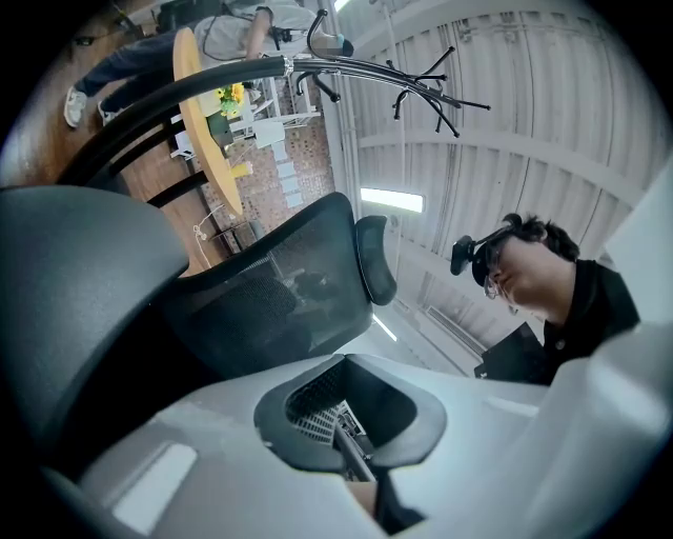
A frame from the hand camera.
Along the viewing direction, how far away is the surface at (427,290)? Roughly 7.9 feet from the viewpoint.
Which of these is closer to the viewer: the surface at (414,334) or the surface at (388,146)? The surface at (388,146) is nearer.
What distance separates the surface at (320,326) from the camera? Looks like 1.5 feet.
